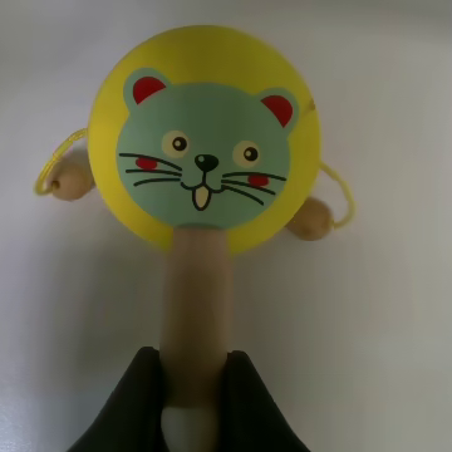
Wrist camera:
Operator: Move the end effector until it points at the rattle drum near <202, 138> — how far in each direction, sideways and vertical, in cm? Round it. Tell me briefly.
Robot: Shift it 0 centimetres to the right and 5 centimetres up.
